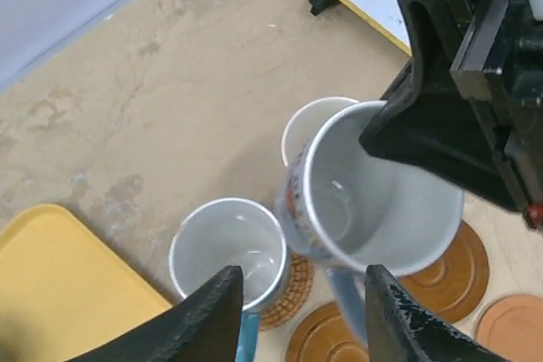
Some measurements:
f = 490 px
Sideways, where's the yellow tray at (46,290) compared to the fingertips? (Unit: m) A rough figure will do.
0.25 meters to the left
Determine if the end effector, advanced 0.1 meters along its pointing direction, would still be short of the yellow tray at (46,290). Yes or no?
yes
